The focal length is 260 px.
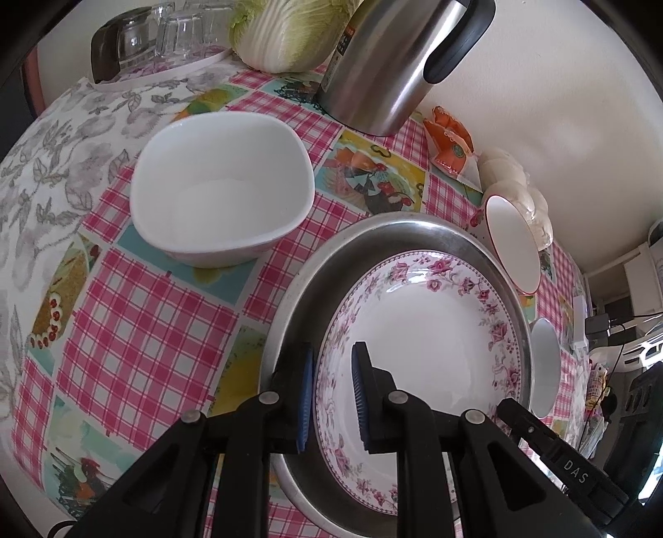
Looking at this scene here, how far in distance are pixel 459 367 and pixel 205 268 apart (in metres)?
0.21

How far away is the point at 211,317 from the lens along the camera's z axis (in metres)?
0.16

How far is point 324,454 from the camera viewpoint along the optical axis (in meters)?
0.10

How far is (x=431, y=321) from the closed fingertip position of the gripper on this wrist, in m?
0.09

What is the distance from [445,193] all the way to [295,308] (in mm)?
267

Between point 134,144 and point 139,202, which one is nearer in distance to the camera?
point 139,202

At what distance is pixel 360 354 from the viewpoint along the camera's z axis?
0.357 feet

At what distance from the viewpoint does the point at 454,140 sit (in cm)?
26.9

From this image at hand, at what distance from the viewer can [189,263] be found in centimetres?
14.1

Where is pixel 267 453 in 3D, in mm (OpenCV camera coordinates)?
(-18, 47, 58)

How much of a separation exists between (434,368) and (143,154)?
0.24 metres

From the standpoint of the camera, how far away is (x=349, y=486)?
101 mm

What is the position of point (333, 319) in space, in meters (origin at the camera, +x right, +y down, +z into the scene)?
(0.002, 0.017, 0.126)

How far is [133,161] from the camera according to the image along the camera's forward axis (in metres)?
0.17

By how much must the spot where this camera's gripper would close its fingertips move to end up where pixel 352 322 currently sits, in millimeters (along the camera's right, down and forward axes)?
(13, -13, 17)

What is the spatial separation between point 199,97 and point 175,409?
0.32 metres

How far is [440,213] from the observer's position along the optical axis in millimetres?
271

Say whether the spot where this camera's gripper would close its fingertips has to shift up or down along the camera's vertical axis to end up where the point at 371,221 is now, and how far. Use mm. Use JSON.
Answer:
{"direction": "up", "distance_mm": 73}

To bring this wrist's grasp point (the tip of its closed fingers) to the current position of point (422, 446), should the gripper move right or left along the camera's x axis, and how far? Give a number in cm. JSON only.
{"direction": "right", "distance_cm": 2.4}

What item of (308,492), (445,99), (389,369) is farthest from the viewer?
(445,99)

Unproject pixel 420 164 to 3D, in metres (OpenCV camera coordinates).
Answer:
(0.118, -0.158, 0.292)

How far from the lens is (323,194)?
220mm

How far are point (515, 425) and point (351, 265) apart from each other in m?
0.17

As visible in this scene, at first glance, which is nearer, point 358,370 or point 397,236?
point 358,370

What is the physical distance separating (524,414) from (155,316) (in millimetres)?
278

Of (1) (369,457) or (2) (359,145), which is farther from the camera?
(2) (359,145)

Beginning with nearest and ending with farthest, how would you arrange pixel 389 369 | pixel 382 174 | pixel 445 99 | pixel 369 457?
pixel 369 457, pixel 389 369, pixel 382 174, pixel 445 99
